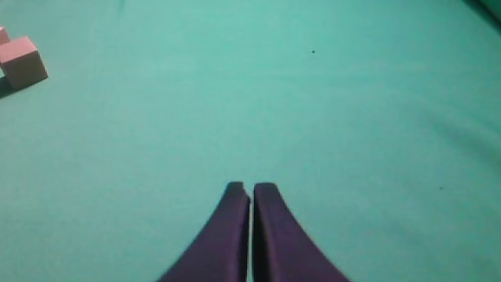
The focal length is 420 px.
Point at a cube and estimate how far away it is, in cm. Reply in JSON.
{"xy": [19, 58], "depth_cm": 35.6}
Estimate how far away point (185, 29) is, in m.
0.432
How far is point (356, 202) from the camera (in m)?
0.268
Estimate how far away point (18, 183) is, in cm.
28.3
